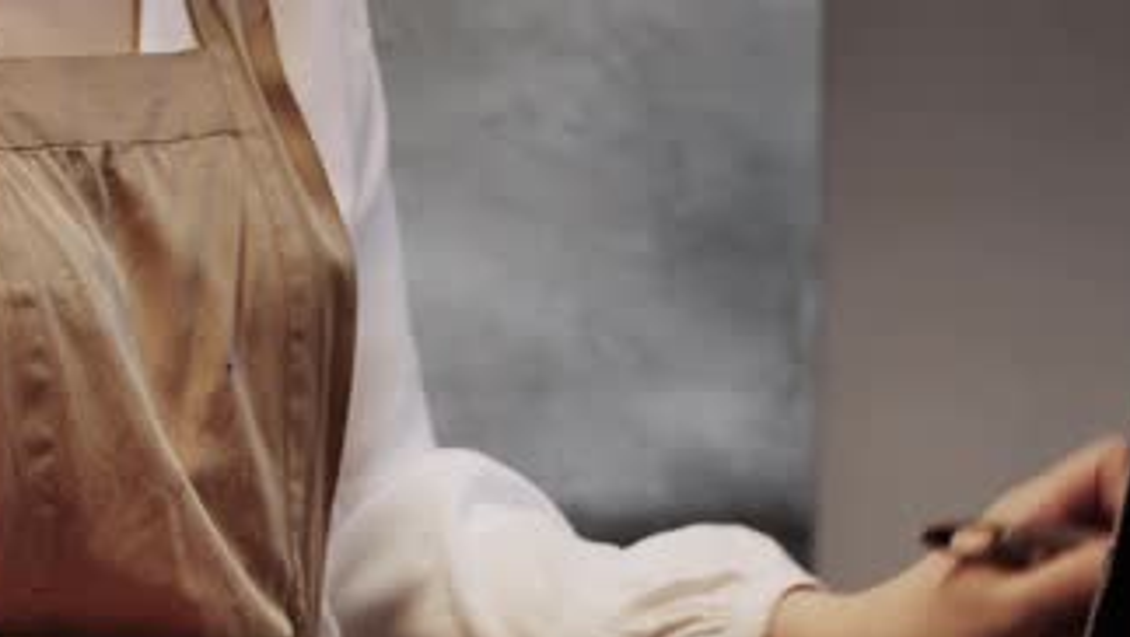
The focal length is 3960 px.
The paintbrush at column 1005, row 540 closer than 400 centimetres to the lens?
Yes.
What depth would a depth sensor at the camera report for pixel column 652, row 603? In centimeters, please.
192 centimetres.
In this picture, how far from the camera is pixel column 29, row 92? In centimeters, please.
179 centimetres.
